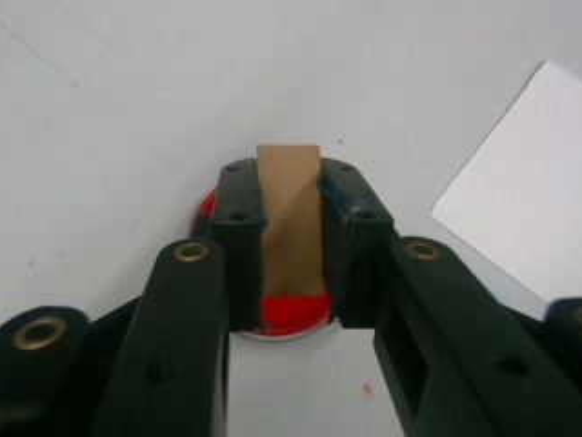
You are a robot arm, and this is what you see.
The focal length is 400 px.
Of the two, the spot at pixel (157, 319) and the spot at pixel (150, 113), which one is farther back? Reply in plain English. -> the spot at pixel (150, 113)
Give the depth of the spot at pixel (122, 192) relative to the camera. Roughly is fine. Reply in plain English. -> Roughly 8 in.
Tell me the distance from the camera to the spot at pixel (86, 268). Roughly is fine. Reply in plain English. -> That's 7 in.
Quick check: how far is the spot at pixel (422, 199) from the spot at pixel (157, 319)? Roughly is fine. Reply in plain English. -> ~6 in
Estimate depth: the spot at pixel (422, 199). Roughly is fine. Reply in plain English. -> I'd say 8 in.
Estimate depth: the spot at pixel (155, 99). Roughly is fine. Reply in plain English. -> Roughly 8 in.
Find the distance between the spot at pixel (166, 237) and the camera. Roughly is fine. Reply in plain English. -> Somewhere near 7 in.
